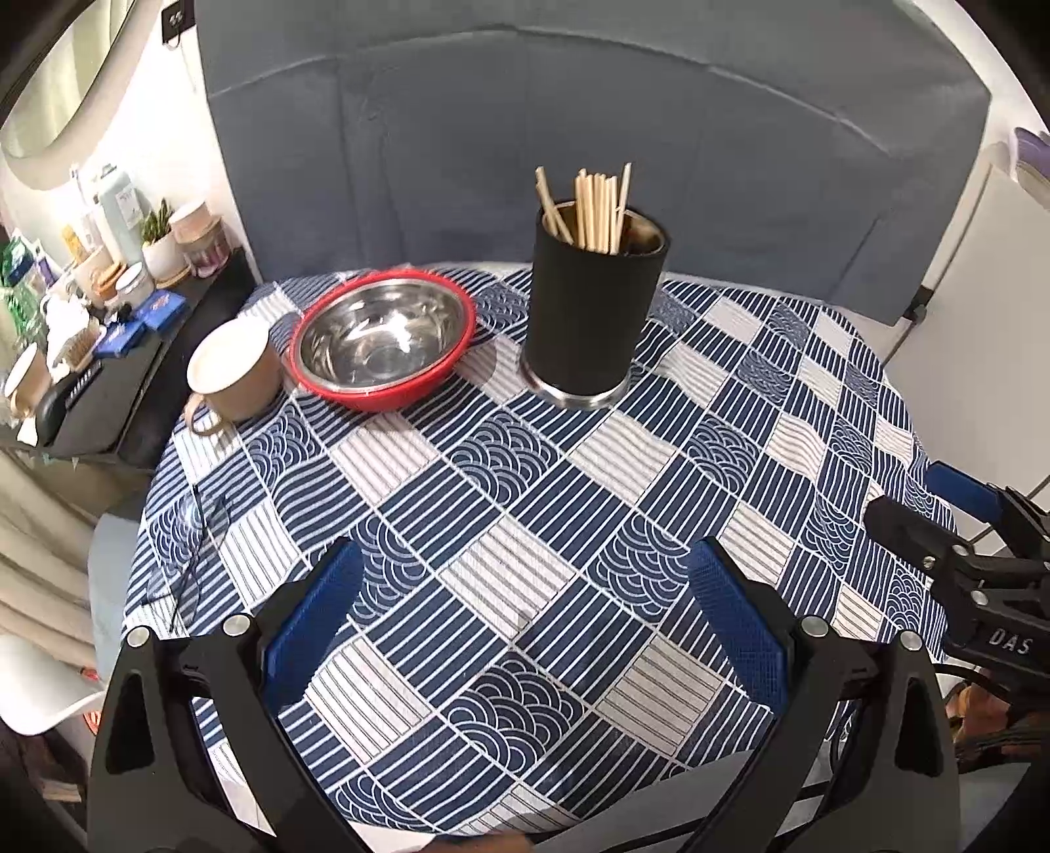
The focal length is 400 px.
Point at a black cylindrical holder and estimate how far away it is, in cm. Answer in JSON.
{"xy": [588, 303], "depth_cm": 29.2}
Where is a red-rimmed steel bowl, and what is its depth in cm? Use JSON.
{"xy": [384, 338], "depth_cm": 39.5}
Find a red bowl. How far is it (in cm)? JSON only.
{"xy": [399, 395], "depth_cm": 32.0}
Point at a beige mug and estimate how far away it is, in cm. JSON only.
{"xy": [235, 368], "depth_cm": 30.5}
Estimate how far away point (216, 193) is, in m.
0.361
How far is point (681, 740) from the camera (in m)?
0.211
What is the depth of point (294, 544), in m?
0.283
